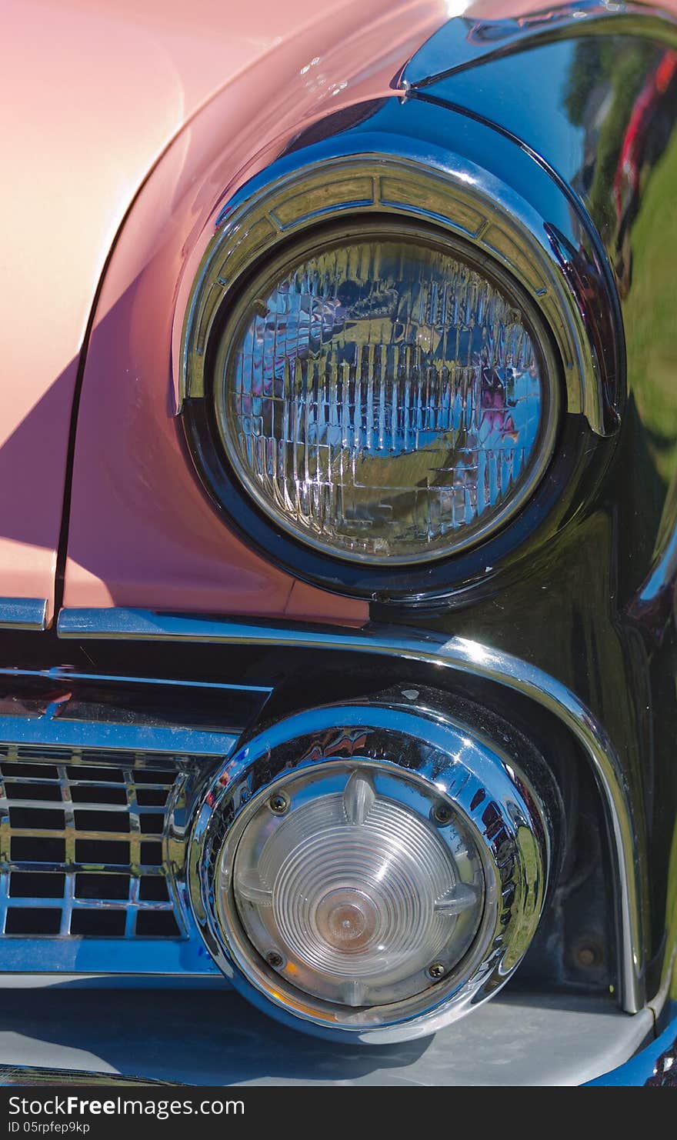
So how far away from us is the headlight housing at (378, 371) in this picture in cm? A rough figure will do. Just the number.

81

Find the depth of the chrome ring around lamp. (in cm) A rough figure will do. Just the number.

83

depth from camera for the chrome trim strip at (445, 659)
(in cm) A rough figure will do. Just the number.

86

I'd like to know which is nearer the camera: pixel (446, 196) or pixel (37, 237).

pixel (446, 196)

